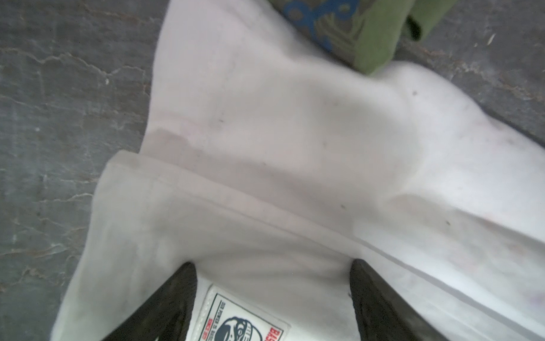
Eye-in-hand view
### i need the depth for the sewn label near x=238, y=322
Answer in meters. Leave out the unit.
0.101

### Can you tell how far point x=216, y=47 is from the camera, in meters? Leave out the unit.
0.083

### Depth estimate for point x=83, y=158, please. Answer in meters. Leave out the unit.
0.090

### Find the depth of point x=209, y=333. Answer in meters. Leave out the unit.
0.101

